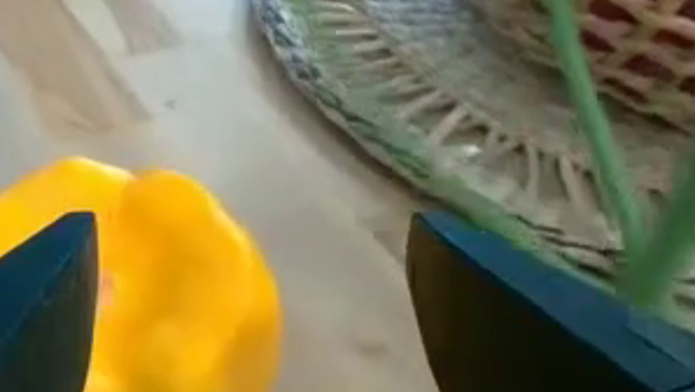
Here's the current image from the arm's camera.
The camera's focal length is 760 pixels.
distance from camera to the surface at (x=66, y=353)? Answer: 8 cm
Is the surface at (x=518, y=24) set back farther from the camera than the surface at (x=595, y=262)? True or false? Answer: true
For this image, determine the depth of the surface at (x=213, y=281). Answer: 16 cm
